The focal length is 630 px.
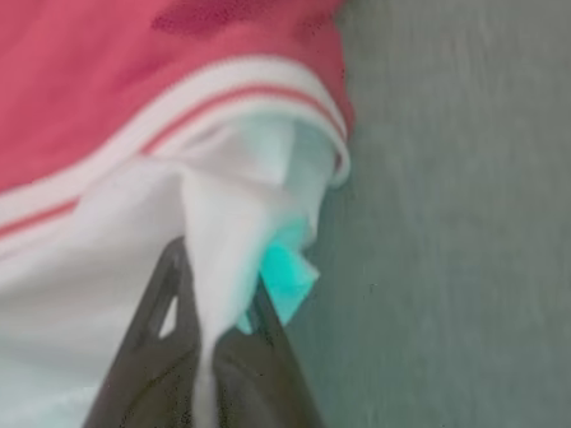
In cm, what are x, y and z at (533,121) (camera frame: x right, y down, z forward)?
(6.9, -2.6, 18.7)

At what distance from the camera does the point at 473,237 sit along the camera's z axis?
182 millimetres

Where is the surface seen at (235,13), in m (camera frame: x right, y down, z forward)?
(-0.014, -0.055, 0.170)

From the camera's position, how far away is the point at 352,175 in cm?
18.5

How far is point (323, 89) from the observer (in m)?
0.151

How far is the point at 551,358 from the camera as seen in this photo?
0.577 feet

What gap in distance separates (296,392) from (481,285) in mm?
117

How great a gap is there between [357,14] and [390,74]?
22 mm

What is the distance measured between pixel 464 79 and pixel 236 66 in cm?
7.9

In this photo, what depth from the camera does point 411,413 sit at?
17.5 centimetres

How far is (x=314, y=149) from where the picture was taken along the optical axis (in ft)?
0.485

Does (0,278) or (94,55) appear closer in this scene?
(0,278)

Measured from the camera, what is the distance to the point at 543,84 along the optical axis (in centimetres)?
18.9

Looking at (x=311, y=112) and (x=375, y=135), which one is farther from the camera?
(x=375, y=135)

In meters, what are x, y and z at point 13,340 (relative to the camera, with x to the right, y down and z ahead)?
(-0.061, 0.029, 0.135)

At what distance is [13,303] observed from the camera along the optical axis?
13.0 cm

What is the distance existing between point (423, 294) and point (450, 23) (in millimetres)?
81

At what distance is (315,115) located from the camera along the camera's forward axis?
14.4 centimetres

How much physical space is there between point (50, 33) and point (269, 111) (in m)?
0.089

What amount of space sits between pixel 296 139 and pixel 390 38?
0.223 ft

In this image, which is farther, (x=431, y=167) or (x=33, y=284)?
(x=431, y=167)
